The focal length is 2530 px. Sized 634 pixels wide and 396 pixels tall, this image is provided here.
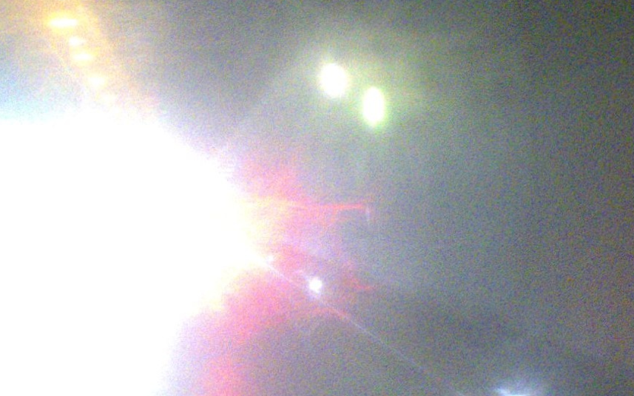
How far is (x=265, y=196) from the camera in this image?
25.9m

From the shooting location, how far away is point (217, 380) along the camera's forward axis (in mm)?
25926

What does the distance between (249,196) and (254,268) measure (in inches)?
29.2

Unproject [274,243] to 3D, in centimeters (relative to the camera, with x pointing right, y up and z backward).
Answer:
(-44, -47, -2611)

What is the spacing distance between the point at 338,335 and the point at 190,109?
108 inches

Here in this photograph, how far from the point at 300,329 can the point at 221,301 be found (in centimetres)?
86

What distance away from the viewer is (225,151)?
85.1 ft

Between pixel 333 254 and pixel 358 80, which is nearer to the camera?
pixel 333 254

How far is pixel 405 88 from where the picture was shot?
4060 cm

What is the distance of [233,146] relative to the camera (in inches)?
1023

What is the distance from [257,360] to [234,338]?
338 mm

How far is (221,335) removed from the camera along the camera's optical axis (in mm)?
25930

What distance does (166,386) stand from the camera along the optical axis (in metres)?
25.9

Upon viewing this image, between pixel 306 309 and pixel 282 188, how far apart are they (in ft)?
4.21

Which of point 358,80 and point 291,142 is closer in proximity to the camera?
point 291,142

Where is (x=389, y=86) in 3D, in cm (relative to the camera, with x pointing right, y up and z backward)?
(116, 177, -4074)

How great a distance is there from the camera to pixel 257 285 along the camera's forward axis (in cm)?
2593

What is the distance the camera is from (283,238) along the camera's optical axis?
2596cm

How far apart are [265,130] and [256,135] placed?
0.12m

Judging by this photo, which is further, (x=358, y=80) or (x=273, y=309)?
(x=358, y=80)

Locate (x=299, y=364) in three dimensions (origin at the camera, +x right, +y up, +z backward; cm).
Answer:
(-17, -170, -2605)
